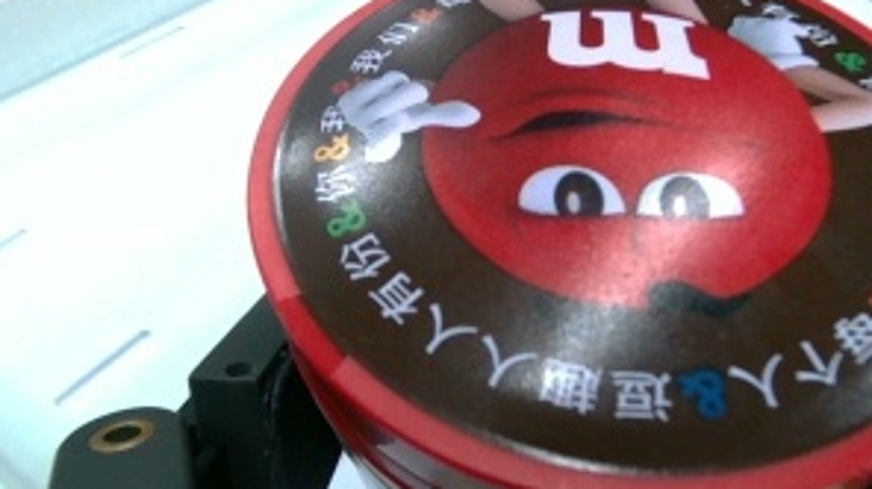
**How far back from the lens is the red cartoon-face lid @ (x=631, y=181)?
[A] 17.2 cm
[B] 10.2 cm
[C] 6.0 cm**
C

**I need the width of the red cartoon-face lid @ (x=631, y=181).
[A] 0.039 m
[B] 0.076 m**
A

